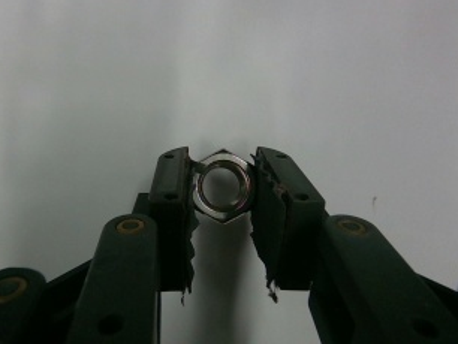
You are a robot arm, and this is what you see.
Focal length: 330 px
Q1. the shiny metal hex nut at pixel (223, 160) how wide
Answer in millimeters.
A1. 18mm

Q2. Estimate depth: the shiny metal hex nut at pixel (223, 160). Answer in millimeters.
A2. 96mm

